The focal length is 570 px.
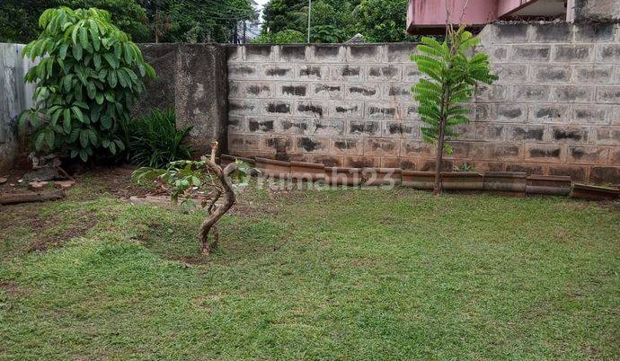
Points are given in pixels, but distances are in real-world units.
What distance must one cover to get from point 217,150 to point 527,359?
15.4 ft

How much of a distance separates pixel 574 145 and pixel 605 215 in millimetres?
1094

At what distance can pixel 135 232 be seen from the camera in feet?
13.9

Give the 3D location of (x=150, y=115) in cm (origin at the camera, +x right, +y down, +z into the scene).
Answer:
(-202, -82, 719)

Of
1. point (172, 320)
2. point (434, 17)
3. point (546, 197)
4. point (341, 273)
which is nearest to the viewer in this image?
point (172, 320)

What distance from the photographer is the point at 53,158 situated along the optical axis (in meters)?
6.35

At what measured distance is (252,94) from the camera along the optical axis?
270 inches

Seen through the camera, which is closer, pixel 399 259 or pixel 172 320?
pixel 172 320

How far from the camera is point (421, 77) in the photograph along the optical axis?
631 cm

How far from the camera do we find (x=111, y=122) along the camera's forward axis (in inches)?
244

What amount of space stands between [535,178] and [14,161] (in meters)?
5.76

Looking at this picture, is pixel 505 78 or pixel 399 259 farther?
pixel 505 78

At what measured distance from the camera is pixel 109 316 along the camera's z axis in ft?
9.76

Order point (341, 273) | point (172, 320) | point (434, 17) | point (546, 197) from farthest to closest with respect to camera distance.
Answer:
point (434, 17) → point (546, 197) → point (341, 273) → point (172, 320)

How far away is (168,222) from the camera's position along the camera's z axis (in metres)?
4.62

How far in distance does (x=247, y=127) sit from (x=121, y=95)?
4.92 ft

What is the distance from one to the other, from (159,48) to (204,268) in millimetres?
4395

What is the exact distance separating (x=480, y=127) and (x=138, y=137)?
391 centimetres

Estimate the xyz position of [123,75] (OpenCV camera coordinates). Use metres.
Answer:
(-2.00, -1.12, 6.10)

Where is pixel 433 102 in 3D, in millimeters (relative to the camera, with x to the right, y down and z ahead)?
(1265, -796, 5828)

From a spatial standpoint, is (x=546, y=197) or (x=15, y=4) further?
(x=15, y=4)

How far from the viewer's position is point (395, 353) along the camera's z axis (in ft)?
8.72

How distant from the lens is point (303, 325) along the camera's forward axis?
2.91 meters
